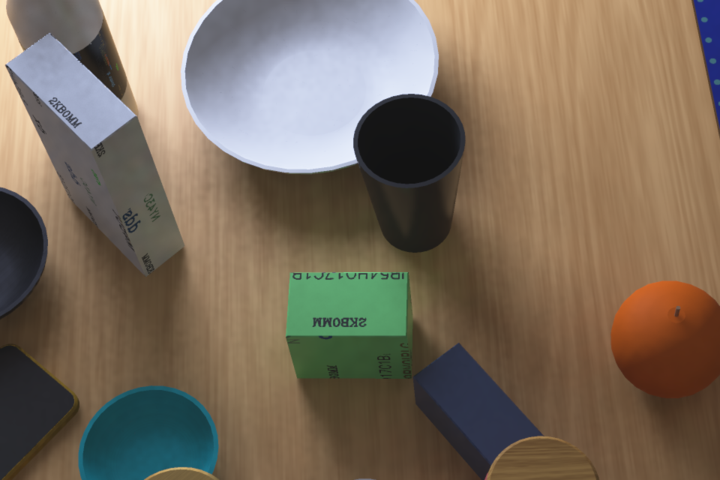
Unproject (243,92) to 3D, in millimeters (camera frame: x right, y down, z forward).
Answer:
(-87, -109, 1082)

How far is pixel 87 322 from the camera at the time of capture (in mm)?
1003

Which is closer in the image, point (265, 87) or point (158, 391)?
point (158, 391)

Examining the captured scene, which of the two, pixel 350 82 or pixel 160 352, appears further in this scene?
pixel 350 82

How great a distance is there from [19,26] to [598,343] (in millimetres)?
434

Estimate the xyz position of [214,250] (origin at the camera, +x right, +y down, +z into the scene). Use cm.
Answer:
(-10.2, 0.8, 102.3)

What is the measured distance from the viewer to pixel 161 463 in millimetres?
943

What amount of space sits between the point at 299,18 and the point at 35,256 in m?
0.27

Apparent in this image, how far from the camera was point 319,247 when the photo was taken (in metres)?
1.02

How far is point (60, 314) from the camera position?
1007mm

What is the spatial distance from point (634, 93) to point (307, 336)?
1.061 feet

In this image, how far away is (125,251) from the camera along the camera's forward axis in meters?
1.01

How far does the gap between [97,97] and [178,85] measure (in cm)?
20.5

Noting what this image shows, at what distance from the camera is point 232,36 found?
109.1 cm

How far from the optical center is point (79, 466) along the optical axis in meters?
0.93

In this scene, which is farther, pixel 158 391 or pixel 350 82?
pixel 350 82

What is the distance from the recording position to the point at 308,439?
0.95 m
